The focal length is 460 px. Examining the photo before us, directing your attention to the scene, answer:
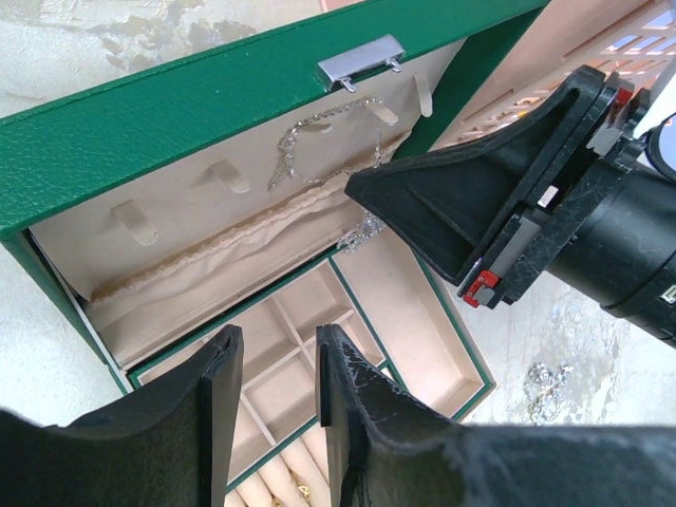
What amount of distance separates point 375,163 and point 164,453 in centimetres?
25.5

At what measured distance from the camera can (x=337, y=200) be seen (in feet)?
0.99

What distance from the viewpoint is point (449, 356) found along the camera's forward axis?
1.204ft

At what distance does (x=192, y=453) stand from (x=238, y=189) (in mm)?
104

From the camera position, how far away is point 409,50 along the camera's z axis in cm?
15.8

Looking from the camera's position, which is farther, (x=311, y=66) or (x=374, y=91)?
(x=374, y=91)

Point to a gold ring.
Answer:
(302,489)

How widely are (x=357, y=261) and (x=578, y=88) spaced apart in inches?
7.84

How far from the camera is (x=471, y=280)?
0.21 meters

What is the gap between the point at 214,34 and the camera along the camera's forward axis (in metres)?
0.37

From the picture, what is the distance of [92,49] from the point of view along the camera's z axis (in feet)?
1.06

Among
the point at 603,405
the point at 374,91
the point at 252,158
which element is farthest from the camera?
the point at 603,405

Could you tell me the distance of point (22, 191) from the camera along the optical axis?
0.327 ft

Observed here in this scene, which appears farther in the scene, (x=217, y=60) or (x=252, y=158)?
(x=252, y=158)

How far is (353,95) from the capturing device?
197 mm

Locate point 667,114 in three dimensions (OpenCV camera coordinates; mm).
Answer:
(112, -47, 161)

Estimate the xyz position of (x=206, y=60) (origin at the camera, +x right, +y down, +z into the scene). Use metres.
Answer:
(-0.039, -0.057, 0.131)

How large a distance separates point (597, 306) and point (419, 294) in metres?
0.27
